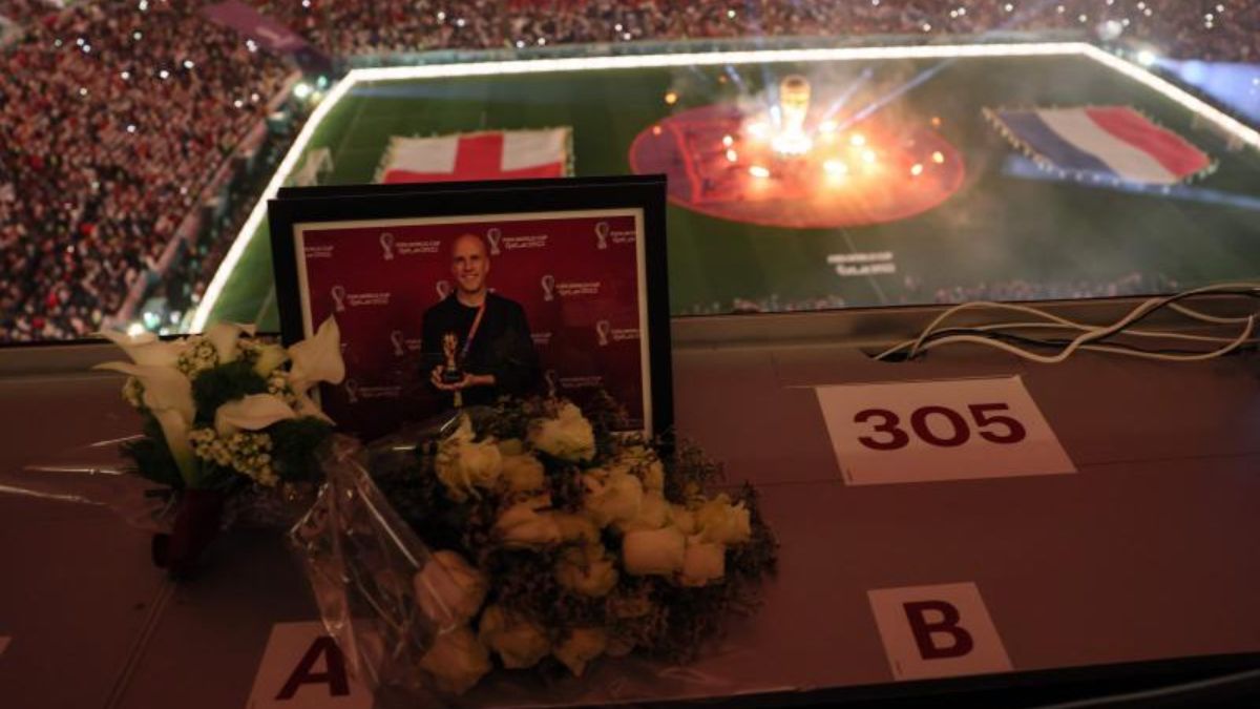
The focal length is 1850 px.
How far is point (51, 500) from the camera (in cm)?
163.6
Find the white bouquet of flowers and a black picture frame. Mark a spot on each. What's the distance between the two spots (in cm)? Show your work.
White bouquet of flowers: pixel (525, 550), depth ≈ 138.1 cm
Black picture frame: pixel (486, 206), depth ≈ 156.7 cm
Gap across the image ≈ 27.5 cm
Depth gap = 156.7 - 138.1 = 18.6 cm
Total distance = sqrt(gap across the image^2 + depth gap^2) = sqrt(27.5^2 + 18.6^2) = 33.2 cm
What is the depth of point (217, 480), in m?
1.50
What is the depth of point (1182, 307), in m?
1.88
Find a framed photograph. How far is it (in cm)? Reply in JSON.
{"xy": [480, 294], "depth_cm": 158.3}
